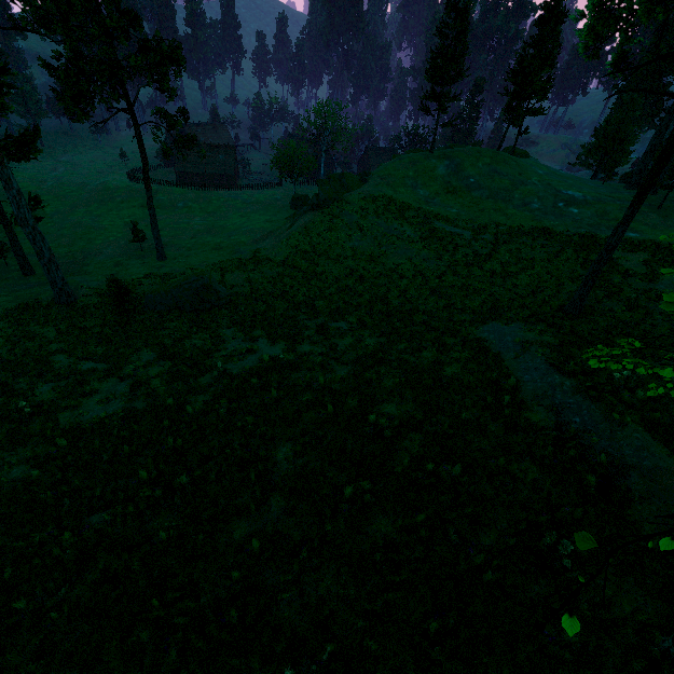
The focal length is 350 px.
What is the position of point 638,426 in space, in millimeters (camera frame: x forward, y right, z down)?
(9259, 8109, 2404)

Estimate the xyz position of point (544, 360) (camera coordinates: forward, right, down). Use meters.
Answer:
(13.82, 8.29, 0.95)

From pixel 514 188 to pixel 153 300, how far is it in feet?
128

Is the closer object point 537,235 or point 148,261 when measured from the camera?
point 537,235

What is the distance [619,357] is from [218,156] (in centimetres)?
8181

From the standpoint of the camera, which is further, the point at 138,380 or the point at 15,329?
the point at 15,329

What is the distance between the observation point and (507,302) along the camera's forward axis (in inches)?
858

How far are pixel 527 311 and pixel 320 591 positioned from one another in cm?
1971

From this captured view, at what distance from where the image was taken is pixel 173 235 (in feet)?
159

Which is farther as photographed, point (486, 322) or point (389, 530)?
point (486, 322)

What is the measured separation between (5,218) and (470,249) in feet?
139

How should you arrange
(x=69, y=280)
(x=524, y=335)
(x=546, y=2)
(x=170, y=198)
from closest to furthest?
(x=524, y=335) < (x=69, y=280) < (x=546, y=2) < (x=170, y=198)

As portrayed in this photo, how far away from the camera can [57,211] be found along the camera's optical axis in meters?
54.0

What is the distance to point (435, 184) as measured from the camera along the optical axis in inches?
1580

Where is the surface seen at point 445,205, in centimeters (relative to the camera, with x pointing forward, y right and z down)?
(3841, 1209, -1459)

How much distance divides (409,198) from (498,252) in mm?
15548

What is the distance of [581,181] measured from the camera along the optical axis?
148 ft

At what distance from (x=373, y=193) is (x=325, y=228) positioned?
728 cm

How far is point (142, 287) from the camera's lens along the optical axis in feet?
105

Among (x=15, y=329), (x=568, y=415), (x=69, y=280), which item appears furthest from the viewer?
(x=69, y=280)

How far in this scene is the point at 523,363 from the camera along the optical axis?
14.4 metres

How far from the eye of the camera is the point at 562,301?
20944 mm

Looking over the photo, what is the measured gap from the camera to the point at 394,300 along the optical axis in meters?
24.7
